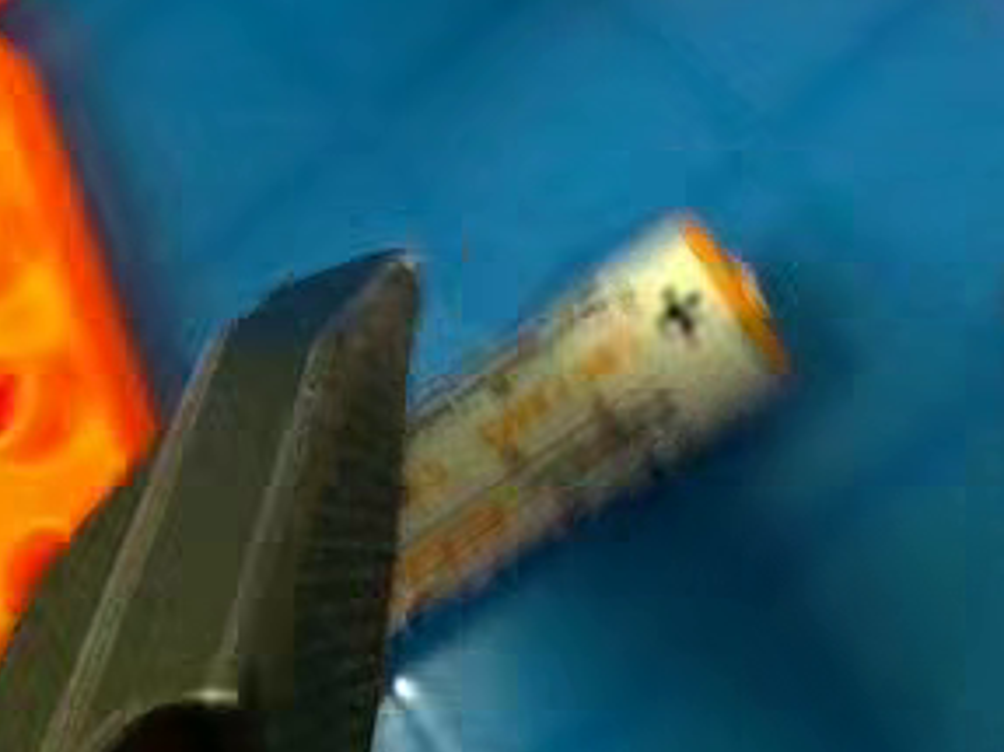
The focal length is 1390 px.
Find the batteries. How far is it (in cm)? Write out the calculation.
Pixel: (571, 396)
Opposite edges: (501, 350), (608, 502)
Size in the image = sqrt((608 - 501)^2 + (502 - 350)^2) = 186 px
True size: about 1.4 cm
Distance = focal length * true size / size in the image = 1390 * 1.4 / 186 = 10.5 cm
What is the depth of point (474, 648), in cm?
11.1
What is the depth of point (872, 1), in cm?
12.2
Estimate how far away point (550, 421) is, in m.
0.106
